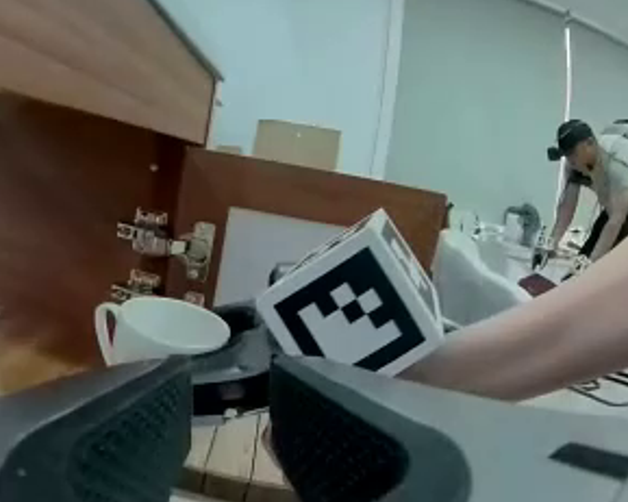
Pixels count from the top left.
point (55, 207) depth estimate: 12.1 inches.
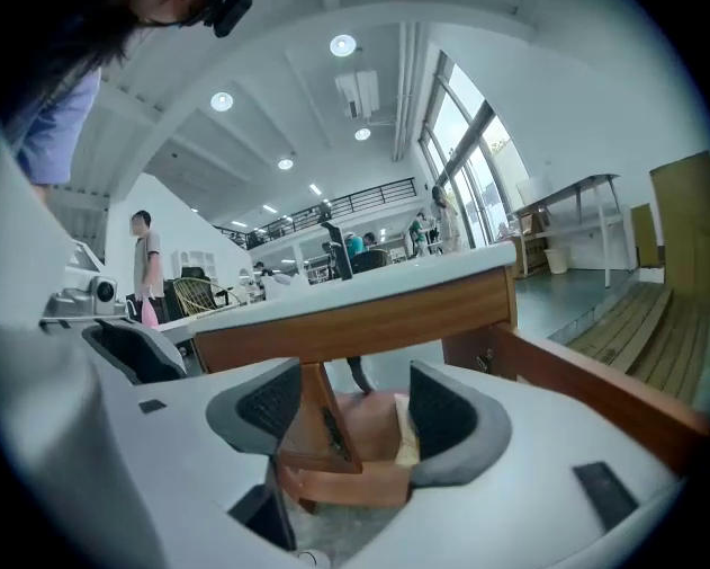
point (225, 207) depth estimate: 252.5 inches.
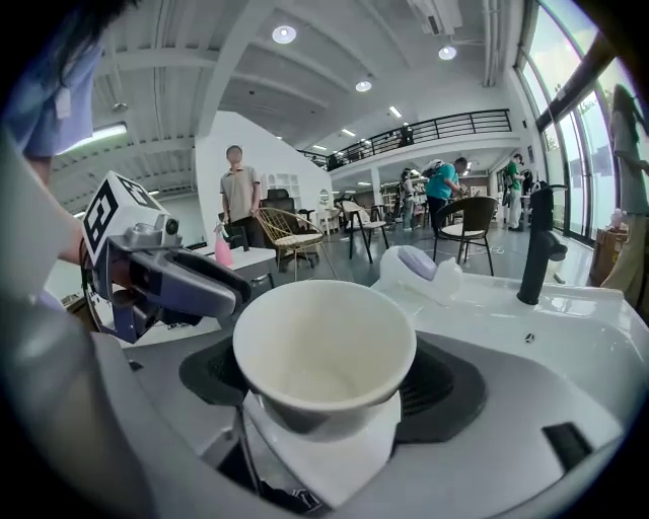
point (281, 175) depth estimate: 144.7 inches.
